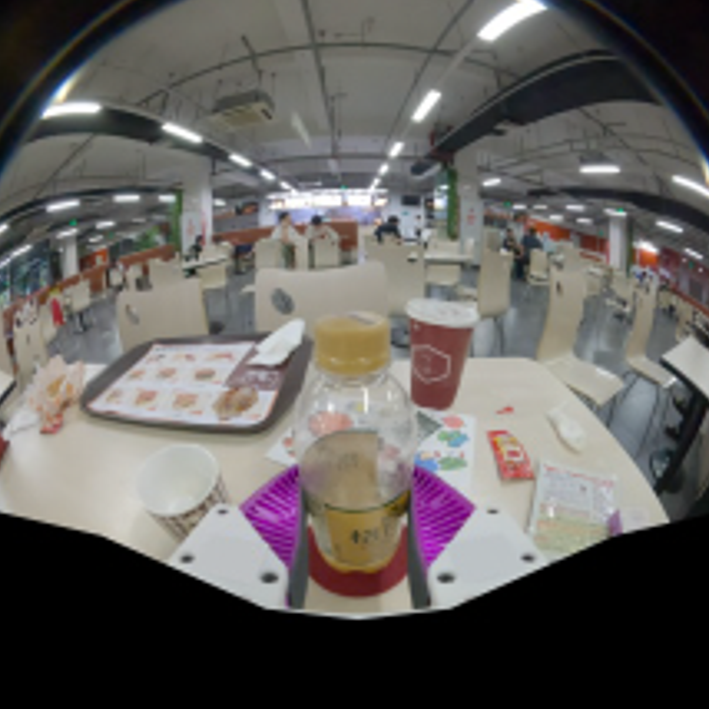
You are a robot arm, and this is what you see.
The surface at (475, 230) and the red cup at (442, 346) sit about 6.97 metres from each other.
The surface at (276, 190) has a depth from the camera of 6.89 metres.
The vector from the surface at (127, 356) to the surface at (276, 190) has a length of 8.04 metres.
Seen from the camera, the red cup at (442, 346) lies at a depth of 0.31 metres.
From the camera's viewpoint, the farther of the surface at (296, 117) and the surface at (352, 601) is the surface at (296, 117).
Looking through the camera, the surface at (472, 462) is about 0.27 metres away.
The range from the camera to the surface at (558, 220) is 5.78 metres.
